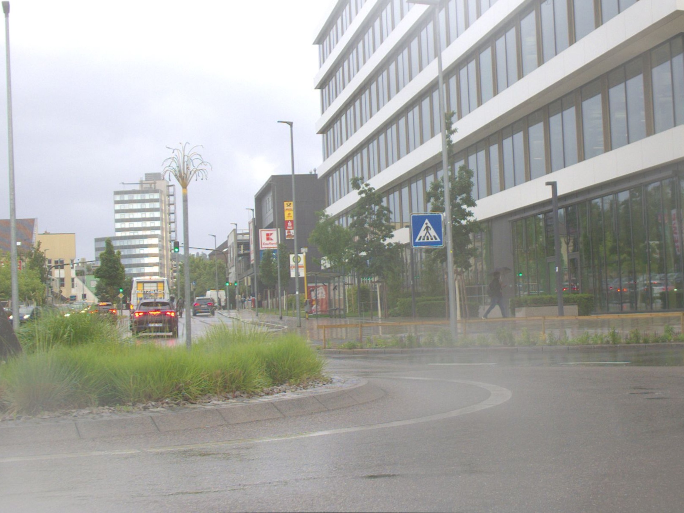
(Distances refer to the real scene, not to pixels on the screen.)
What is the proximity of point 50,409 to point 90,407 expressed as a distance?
1.53ft

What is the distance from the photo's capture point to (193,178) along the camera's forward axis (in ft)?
58.2

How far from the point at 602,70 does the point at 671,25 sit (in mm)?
8609

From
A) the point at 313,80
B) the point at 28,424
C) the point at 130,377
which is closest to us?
the point at 28,424

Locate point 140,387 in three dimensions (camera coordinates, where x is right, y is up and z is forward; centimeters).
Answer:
(-205, -133, 1494)

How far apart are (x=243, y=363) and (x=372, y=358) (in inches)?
739

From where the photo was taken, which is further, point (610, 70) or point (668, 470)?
point (610, 70)

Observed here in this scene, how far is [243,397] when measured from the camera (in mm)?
15420

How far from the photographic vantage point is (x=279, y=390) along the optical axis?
53.6 ft

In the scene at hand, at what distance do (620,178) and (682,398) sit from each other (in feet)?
132

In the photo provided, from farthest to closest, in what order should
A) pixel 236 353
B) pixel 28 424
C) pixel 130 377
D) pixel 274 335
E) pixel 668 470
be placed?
pixel 274 335
pixel 236 353
pixel 130 377
pixel 28 424
pixel 668 470

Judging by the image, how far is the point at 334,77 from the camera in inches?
1351

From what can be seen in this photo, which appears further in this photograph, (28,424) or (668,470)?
(28,424)

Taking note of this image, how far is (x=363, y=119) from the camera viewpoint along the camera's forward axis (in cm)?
3414

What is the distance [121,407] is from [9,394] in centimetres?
118

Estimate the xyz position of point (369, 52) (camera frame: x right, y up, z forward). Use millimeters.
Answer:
(626, 4692, 33922)

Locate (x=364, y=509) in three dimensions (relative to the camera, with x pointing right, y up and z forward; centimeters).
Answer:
(14, -155, 907)

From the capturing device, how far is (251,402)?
1535 cm

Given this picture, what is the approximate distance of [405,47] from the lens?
112ft

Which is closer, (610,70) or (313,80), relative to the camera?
(313,80)

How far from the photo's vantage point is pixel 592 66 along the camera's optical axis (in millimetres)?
55813

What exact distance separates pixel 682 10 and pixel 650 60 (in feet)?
26.9

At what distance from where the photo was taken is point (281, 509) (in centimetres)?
906
